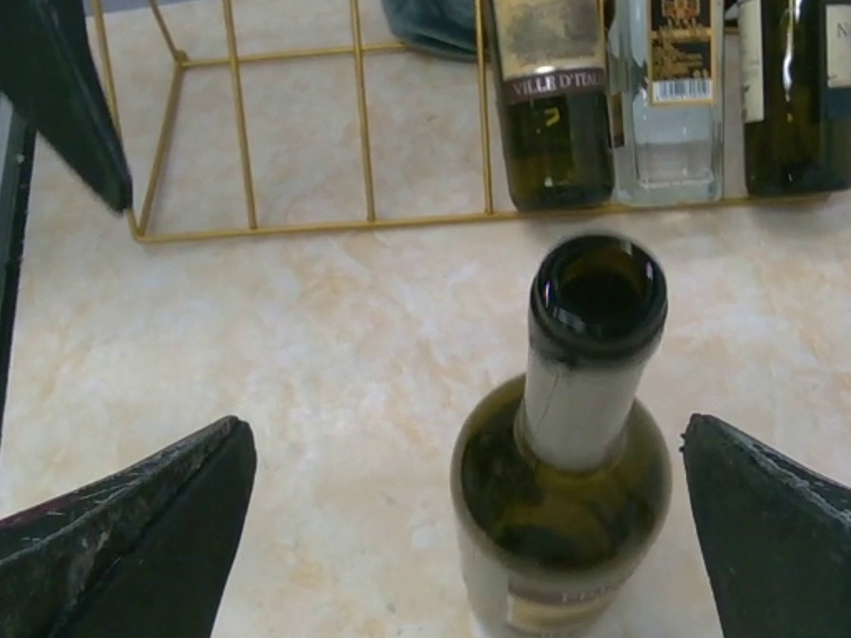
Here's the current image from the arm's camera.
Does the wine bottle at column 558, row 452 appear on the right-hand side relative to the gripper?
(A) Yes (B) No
A
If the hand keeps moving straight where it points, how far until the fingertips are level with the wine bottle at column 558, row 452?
20 mm
